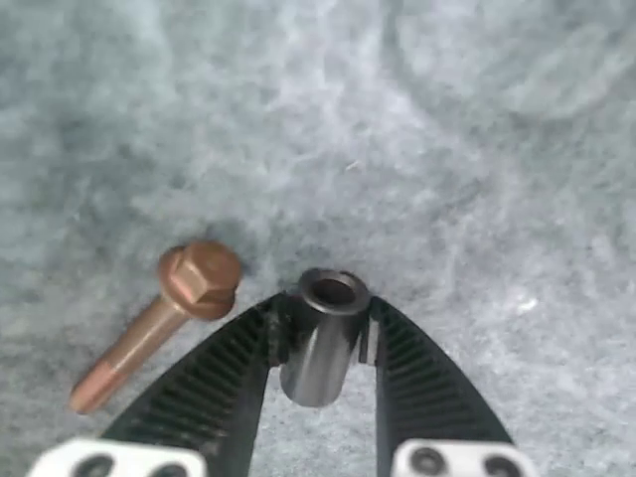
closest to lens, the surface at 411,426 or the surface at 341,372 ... the surface at 411,426
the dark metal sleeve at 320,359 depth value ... 11 cm
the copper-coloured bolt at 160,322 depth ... 11 cm
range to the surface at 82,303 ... 12 cm
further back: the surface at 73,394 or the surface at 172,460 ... the surface at 73,394
